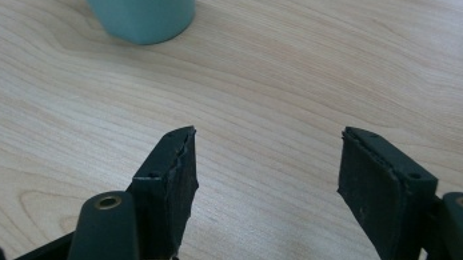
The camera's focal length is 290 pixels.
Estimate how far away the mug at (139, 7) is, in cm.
19.0
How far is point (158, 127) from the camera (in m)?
0.169
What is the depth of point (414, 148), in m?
0.166
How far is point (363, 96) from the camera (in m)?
0.184
